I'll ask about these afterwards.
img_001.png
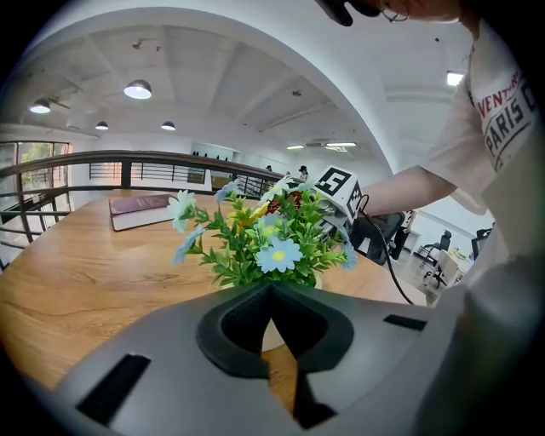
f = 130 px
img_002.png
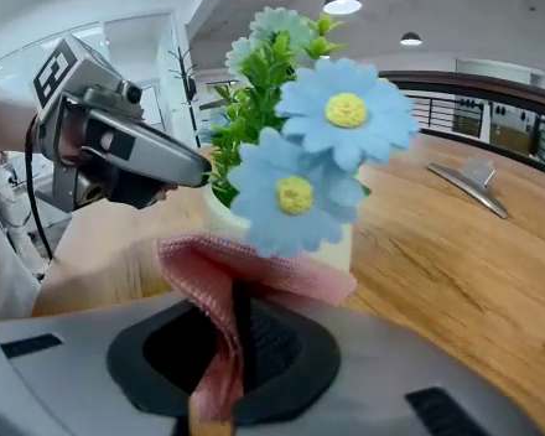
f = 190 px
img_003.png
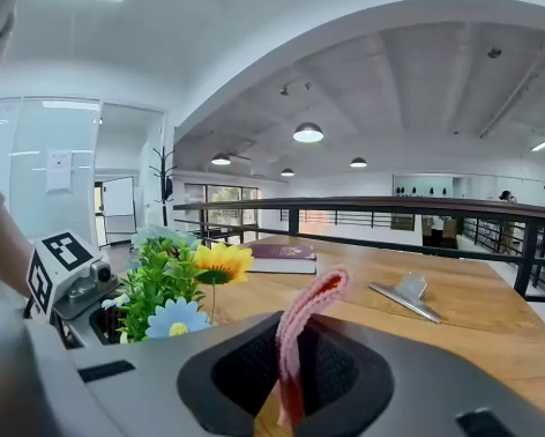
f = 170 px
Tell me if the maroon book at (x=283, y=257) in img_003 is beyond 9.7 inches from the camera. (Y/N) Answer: Y
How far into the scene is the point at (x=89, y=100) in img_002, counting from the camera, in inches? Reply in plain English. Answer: 3.3 inches or so.
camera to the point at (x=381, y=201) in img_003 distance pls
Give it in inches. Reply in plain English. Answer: Roughly 27.9 inches from the viewpoint.
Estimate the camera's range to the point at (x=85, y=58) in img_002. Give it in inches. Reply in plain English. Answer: I'd estimate 2.5 inches.
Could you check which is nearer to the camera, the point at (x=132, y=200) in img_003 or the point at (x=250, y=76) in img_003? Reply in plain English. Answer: the point at (x=250, y=76) in img_003
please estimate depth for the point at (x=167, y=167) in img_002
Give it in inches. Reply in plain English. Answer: It's roughly 4.5 inches from the lens.
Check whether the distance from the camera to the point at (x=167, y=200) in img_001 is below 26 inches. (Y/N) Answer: Y
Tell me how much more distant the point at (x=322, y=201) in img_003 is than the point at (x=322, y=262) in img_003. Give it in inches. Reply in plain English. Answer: Looks like 14.9 inches.
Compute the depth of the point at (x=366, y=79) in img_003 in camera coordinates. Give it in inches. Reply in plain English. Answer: 106.4 inches.
